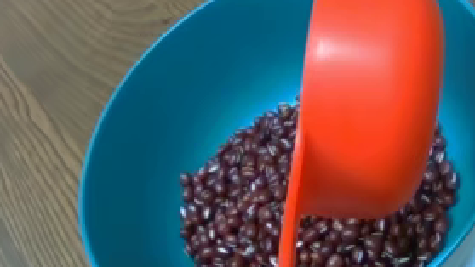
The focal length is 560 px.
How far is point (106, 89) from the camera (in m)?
0.417
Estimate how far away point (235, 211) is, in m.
0.244
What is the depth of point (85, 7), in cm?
48.5
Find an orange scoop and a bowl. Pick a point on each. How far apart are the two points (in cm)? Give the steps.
Orange scoop: at (373, 65), depth ≈ 11.3 cm
Bowl: at (213, 73), depth ≈ 26.9 cm
Offset in the image plane ≈ 6.3 cm
Depth offset = 26.9 - 11.3 = 15.6 cm
Straight-line distance = √(offset in the image plane² + depth offset²) = √(6.3² + 15.6²) = 16.8 cm
